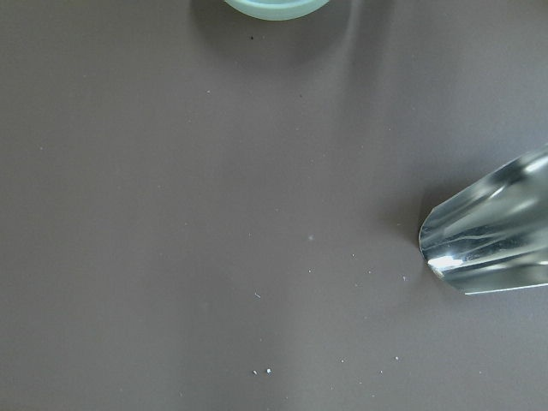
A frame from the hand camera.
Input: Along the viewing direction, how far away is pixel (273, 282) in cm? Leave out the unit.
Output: 32.3
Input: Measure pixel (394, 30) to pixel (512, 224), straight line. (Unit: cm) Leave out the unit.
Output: 18.0
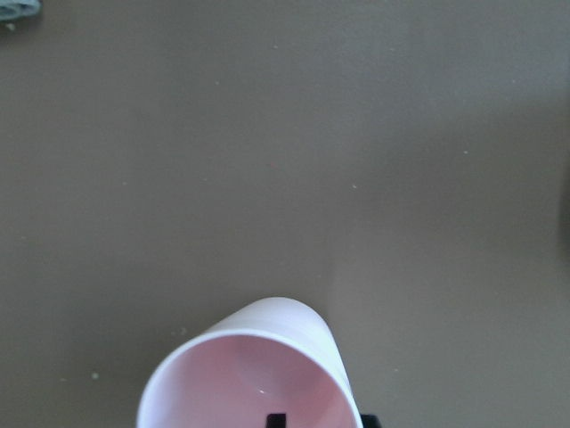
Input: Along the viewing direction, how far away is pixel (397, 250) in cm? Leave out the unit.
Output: 21.5
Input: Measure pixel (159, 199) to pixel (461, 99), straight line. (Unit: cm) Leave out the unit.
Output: 16.4
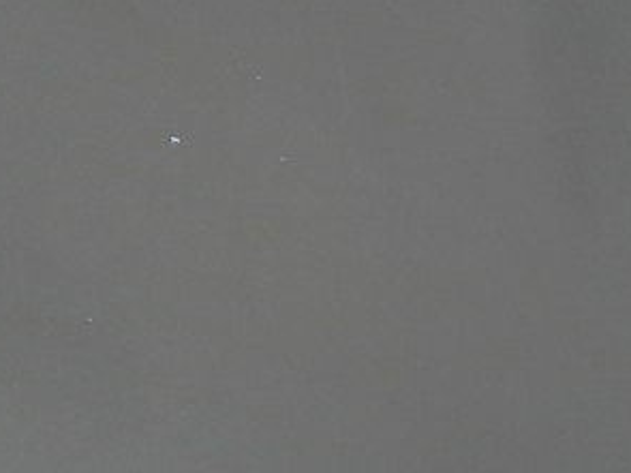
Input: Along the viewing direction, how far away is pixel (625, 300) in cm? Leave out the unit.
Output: 28.1
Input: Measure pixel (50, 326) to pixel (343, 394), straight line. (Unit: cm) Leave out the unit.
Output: 8.5
